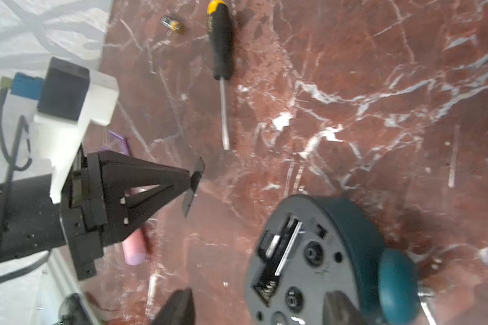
how far forward must the claw go to be level with the screwdriver at (219, 27)
I need it in cm.
Answer: 28cm or so.
I need to line up with the screwdriver at (219, 27). How far sideways? I need it in cm.
Answer: 4cm to the left or so.
